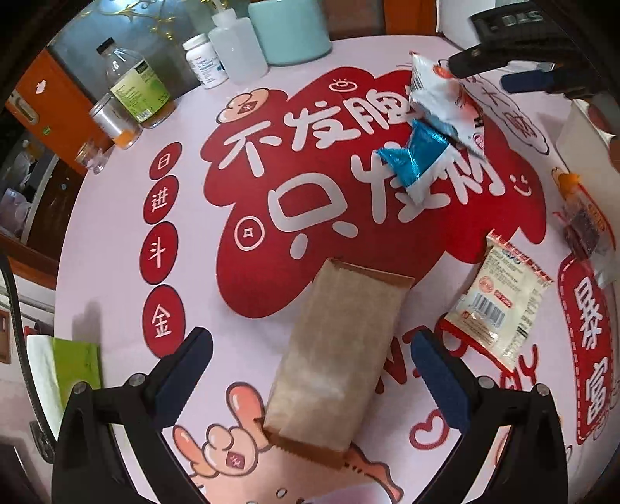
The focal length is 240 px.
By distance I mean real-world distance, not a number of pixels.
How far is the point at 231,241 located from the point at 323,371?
0.387ft

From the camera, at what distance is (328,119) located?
207 millimetres

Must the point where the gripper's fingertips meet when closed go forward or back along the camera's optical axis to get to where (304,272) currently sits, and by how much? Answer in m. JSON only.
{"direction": "forward", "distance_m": 0.030}

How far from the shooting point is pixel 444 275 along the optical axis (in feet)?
0.46

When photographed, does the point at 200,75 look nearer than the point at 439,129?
No

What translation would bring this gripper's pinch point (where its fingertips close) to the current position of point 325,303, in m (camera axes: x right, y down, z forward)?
(0.010, -0.012, 0.004)

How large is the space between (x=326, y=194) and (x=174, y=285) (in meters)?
0.14

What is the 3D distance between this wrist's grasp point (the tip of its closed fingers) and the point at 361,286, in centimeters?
3.7

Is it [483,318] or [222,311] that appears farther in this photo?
[222,311]

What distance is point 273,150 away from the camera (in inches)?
8.05

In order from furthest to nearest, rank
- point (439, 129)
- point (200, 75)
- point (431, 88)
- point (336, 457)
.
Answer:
point (200, 75) → point (439, 129) → point (431, 88) → point (336, 457)

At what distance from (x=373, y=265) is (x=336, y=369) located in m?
0.07

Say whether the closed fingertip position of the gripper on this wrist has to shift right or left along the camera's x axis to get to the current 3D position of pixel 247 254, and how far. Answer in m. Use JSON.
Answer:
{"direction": "left", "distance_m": 0.045}

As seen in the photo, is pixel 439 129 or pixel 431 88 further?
pixel 439 129

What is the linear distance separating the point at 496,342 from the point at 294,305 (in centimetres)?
13.6

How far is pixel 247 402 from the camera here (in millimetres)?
138

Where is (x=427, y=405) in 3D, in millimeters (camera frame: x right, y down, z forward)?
(75, 89, 116)

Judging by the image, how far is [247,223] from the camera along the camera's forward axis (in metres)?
0.18

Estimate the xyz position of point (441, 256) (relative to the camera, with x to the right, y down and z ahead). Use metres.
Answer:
(0.091, -0.004, 0.145)

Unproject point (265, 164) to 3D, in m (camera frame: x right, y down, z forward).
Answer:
(-0.039, -0.088, 0.200)

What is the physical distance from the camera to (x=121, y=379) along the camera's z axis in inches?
6.25

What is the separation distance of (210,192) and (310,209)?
3.92 inches

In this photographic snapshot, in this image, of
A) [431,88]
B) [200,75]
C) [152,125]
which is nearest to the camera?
[431,88]

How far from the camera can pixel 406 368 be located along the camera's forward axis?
5.02 inches

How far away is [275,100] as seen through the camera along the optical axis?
0.24 m

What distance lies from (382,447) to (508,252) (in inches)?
6.06

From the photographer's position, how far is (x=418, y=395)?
4.72 inches
